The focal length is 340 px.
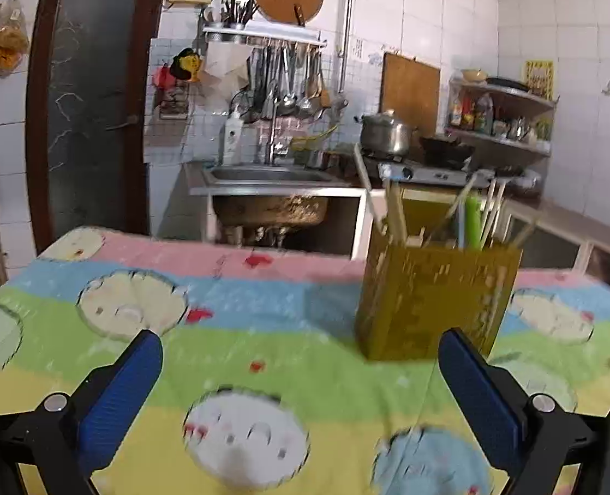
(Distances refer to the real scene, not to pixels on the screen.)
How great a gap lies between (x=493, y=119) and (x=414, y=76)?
60.1 centimetres

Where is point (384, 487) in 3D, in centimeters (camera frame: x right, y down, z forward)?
(5.6, 16.8, 18.7)

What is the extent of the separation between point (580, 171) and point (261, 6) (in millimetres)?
2017

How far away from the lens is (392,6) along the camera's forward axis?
152.7 cm

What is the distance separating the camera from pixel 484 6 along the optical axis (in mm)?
1738

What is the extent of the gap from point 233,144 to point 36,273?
1.216m

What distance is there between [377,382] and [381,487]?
4.53 inches

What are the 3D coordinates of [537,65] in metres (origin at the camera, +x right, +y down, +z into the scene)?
(1.593, -1.221, 1.641)

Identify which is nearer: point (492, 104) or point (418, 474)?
point (418, 474)

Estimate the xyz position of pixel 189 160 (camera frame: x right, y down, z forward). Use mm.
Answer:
(-536, -404, 1471)

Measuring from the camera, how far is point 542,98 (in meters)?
1.662

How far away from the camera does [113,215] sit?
4.733 ft

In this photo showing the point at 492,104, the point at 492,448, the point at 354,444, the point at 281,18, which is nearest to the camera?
the point at 492,448

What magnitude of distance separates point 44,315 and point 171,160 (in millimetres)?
1293

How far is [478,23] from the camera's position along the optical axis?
5.807ft

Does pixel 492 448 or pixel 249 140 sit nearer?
pixel 492 448

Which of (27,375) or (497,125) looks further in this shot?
(497,125)

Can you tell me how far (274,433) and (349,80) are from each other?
5.671 feet

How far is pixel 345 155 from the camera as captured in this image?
1534mm

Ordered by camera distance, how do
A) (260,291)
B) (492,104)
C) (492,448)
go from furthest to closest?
(492,104), (260,291), (492,448)

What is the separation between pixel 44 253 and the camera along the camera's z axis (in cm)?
40.6

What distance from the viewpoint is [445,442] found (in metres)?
0.224

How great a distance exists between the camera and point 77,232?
0.499 m
